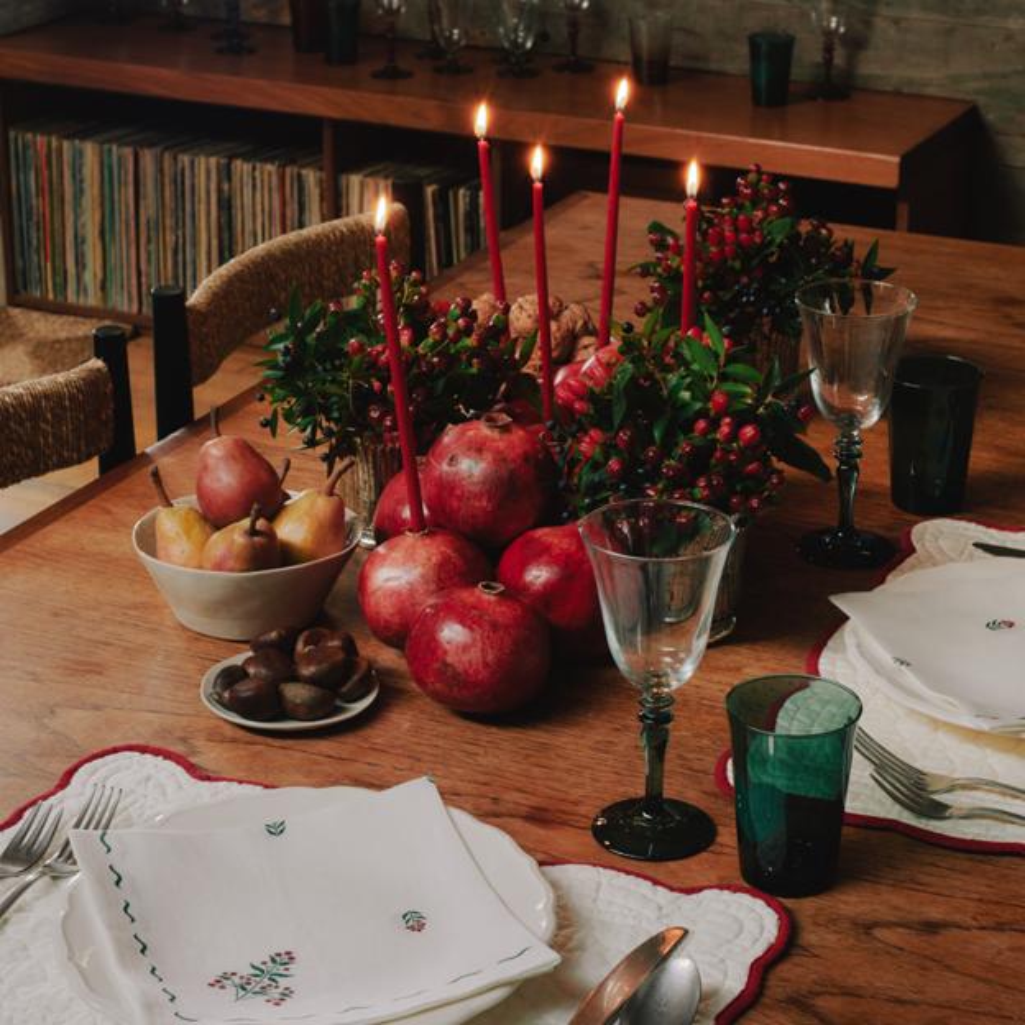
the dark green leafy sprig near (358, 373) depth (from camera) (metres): 1.6
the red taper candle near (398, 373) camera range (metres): 1.6
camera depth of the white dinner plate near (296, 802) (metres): 1.4
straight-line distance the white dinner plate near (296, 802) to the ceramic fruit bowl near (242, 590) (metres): 0.2
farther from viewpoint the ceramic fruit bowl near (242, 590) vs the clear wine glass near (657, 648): ceramic fruit bowl
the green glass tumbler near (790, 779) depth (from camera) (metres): 1.4
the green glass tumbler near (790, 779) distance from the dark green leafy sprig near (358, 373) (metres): 0.4
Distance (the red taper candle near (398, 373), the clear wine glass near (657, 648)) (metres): 0.3
